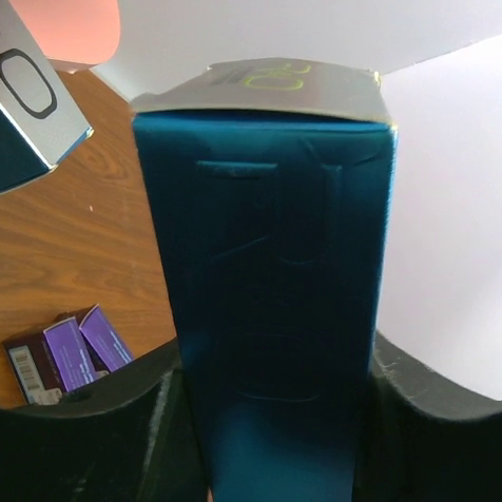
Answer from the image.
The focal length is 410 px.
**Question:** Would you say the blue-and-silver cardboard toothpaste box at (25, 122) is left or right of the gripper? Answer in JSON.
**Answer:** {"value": "left"}

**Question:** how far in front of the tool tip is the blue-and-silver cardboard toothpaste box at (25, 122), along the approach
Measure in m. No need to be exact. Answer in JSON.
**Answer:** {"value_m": 0.05}

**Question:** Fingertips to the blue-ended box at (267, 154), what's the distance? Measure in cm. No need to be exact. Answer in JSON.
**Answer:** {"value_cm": 9}

